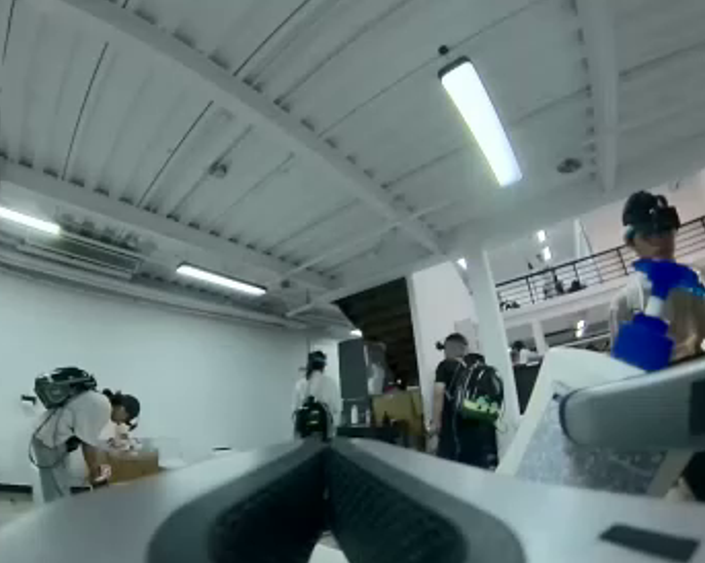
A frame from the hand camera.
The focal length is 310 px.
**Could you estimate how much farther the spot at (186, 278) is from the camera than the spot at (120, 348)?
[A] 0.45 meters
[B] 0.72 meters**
[B]

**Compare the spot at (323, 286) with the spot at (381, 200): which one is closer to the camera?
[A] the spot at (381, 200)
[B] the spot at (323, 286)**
[A]

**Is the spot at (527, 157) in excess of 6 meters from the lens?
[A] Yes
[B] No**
[B]

